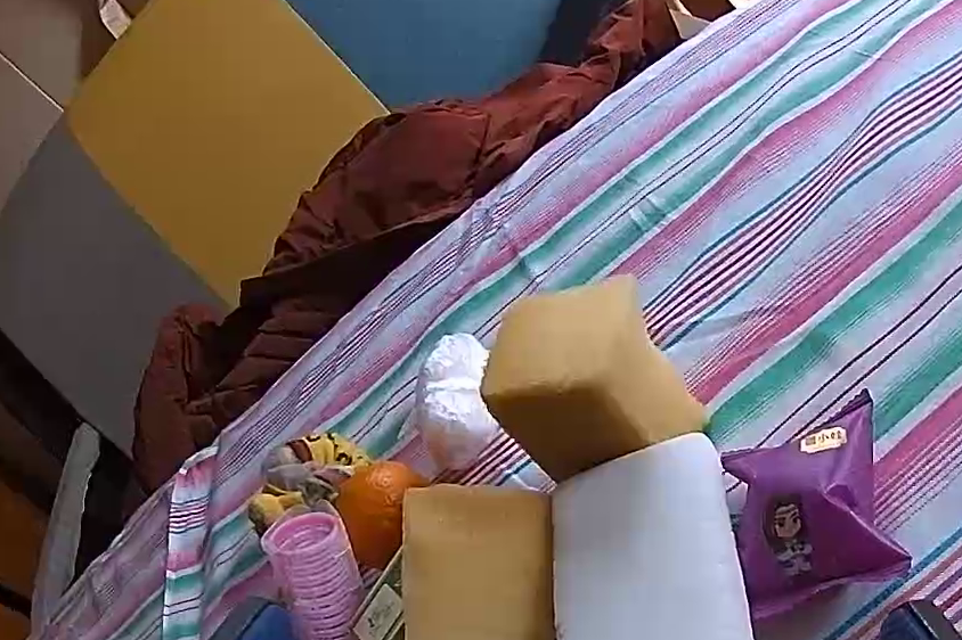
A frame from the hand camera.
If the photo were mistakenly rotated 180 degrees and then flipped top-to-bottom, which side of centre would the white foam block at pixel (654, 631) be on, right or left?
Answer:
left
If the wrist turned the camera toward the white foam block at pixel (654, 631), would it be turning left or right?
Answer:
right
